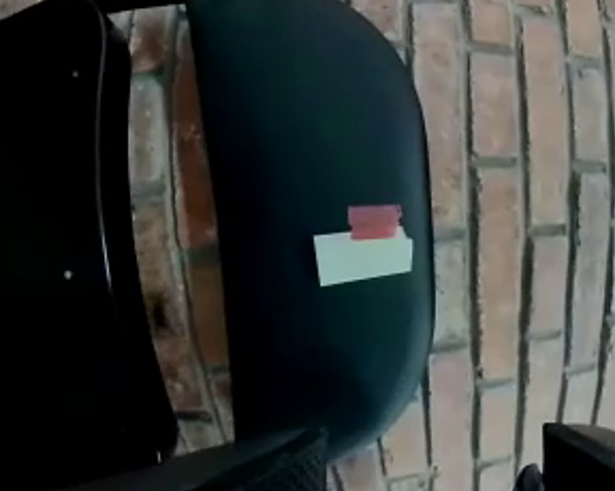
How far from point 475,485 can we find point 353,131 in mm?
424

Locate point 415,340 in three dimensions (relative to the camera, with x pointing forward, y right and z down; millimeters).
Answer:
(258, 89, 82)

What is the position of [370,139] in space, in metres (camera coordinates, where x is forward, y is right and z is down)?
(0.247, 0.045, -0.083)

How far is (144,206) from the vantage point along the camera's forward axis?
13.19 inches

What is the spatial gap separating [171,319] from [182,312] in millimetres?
15

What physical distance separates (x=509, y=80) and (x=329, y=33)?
0.173m

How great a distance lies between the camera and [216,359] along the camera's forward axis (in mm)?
335

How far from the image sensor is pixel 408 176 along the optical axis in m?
0.250

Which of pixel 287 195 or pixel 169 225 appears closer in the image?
pixel 287 195

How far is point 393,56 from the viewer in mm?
251

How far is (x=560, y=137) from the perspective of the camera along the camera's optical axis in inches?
9.70

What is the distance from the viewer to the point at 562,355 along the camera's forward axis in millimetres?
264

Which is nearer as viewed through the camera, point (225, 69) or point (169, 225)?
point (225, 69)

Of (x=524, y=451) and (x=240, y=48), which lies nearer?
(x=240, y=48)

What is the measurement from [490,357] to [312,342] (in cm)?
18.5

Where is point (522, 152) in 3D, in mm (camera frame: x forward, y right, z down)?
(257, 197, -96)

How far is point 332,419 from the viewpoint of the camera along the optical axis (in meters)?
0.263

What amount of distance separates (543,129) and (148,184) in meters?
0.392

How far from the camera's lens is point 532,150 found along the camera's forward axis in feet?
0.834

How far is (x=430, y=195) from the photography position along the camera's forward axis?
27.1 cm

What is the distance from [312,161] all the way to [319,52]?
8.8 cm
